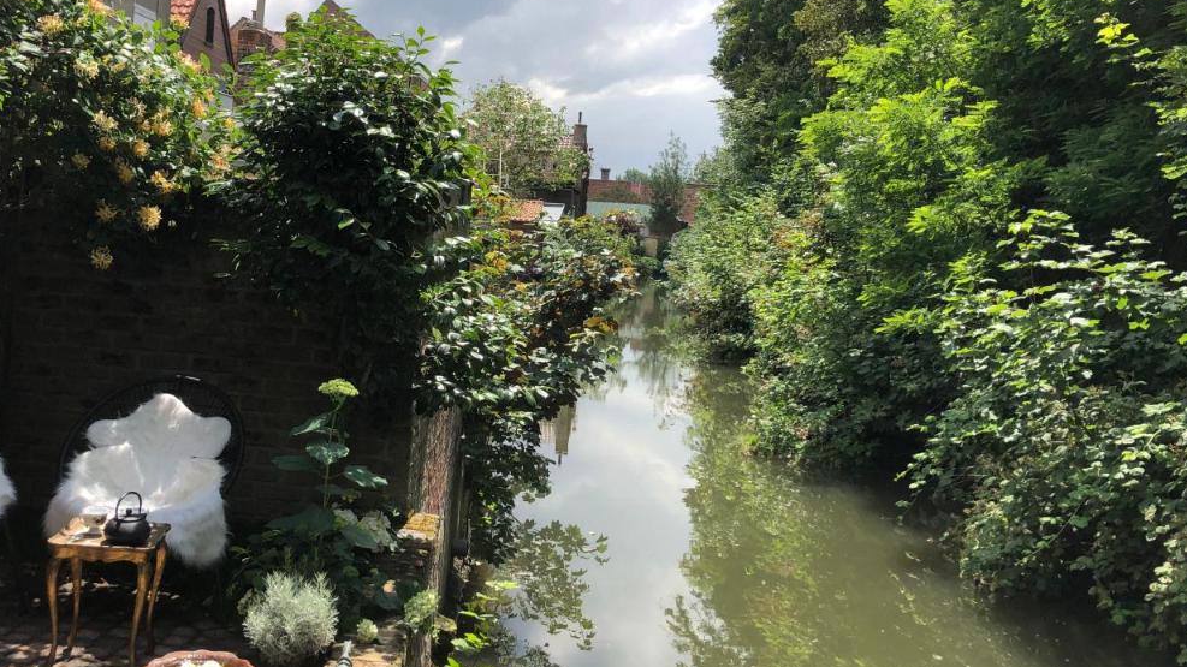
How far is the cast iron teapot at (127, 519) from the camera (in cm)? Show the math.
Edges: (130, 491), (130, 547)
Physical size ≈ 23.5 cm
Size in pixels = 547 − 491 = 56 px
Focal length ≈ 910 px
Distance = focal length × physical size ÷ size in pixels = 910 × 23.5 ÷ 56 = 381.9 cm
